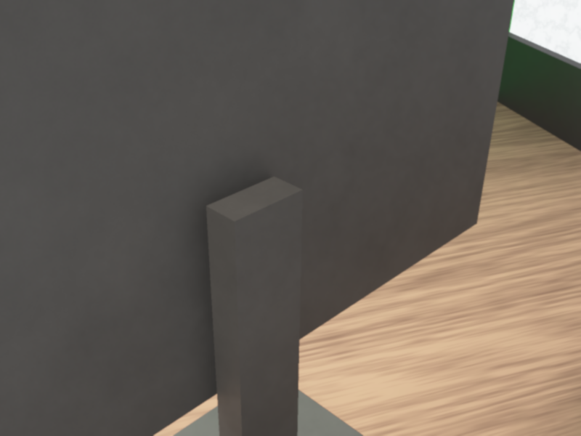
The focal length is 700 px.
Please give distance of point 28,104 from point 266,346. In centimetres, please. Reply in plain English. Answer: The straight-line distance between point 28,104 and point 266,346 is 22cm.
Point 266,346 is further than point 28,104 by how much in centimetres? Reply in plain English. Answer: The depth of point 266,346 exceeds that of point 28,104 by 15cm.
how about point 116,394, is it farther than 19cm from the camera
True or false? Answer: true
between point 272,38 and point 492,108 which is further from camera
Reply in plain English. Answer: Of point 272,38 and point 492,108, the more remote from the camera is point 492,108.
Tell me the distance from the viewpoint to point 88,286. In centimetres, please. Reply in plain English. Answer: Measured from the camera, point 88,286 is 37cm away.
